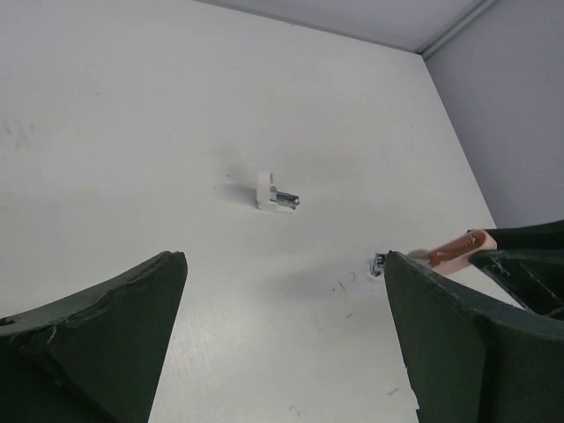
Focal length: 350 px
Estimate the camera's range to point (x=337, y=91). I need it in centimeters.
62.5

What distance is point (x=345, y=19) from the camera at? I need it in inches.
26.7

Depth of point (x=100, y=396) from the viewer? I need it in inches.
3.3

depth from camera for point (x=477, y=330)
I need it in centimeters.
7.6

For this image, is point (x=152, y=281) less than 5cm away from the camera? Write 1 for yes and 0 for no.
0

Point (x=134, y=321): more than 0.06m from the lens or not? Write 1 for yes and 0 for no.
1

